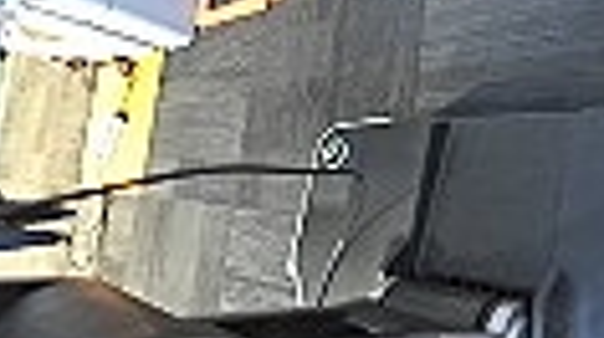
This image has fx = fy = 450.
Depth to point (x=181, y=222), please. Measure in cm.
About 158.2 cm
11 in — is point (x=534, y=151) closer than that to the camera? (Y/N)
N
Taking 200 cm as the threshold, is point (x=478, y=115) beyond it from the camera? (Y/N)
N
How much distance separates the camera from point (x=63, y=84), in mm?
About 2552 mm
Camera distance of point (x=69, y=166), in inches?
About 91.4 in
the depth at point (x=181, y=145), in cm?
About 164.7 cm
